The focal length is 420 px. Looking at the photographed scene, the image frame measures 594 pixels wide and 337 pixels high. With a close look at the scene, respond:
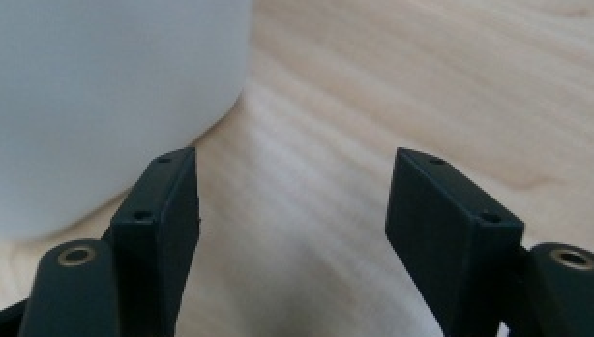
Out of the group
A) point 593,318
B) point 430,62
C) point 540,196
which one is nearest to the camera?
point 593,318

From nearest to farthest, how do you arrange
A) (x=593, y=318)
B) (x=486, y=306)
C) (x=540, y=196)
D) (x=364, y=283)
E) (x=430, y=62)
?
(x=593, y=318) → (x=486, y=306) → (x=364, y=283) → (x=540, y=196) → (x=430, y=62)

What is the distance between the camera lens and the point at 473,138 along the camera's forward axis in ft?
0.55

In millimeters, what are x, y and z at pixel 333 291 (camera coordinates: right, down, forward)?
(11, 38, 132)

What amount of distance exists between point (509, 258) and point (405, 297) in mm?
63

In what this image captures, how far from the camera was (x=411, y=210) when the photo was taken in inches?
3.78

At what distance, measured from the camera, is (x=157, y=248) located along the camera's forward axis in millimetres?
69

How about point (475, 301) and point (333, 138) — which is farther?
point (333, 138)

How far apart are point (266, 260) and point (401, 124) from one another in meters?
0.07

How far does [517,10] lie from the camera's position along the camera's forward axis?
204 millimetres

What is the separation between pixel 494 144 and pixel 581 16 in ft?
0.30

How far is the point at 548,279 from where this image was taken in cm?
6.5

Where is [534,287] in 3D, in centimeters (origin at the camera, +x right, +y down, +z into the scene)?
(3.6, 1.8, 6.8)

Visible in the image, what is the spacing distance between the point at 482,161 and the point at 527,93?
0.04 metres

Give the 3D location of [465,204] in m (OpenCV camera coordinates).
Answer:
(0.030, 0.006, 0.078)

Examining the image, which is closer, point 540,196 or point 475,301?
point 475,301

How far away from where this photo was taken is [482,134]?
0.17 metres

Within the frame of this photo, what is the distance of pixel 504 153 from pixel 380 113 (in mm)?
47

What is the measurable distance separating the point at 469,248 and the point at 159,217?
0.174 feet

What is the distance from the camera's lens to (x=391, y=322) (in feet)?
0.42

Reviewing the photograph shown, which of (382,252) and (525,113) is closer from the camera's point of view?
(382,252)

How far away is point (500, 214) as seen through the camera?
0.08m

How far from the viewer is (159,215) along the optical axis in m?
0.07
